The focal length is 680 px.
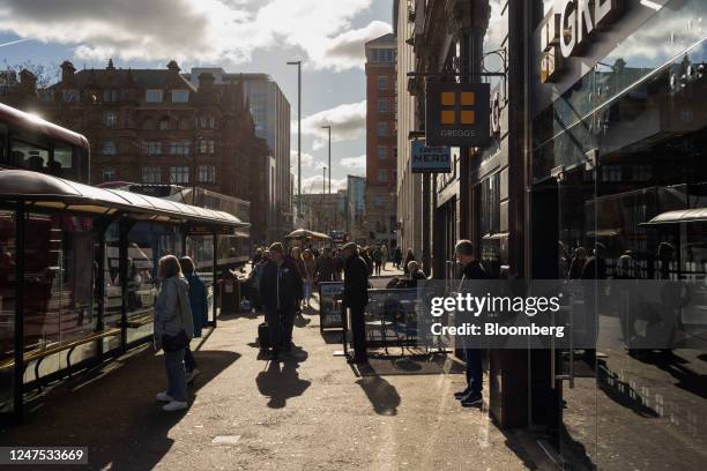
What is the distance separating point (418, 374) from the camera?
32.6 ft

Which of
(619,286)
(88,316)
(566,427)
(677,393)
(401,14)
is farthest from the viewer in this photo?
(401,14)

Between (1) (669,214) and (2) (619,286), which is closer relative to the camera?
(1) (669,214)

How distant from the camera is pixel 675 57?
3727 mm

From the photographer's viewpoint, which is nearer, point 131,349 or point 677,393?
point 677,393

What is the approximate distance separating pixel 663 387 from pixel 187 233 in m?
13.0

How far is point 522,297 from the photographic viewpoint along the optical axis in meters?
6.92

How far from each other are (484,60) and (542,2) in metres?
4.32

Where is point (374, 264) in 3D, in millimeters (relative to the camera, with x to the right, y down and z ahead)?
(1166, 1608, 37281)

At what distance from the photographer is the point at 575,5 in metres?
5.47

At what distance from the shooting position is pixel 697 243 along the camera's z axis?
3.40 meters

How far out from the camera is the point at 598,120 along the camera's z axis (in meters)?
4.92

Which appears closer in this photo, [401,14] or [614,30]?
[614,30]

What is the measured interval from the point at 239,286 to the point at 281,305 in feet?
25.7

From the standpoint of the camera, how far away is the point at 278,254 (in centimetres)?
1183

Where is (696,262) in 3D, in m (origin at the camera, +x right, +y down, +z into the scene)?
(1.70, 0.13, 3.39)

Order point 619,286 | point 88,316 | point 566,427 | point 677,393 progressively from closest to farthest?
1. point 677,393
2. point 619,286
3. point 566,427
4. point 88,316

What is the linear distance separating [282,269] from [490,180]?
12.5 feet

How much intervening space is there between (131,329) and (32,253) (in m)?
3.30

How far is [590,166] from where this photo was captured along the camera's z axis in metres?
5.05

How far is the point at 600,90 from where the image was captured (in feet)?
16.3

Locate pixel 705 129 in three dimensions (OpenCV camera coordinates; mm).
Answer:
(1705, -512, 3311)

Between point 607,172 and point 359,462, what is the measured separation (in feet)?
10.3
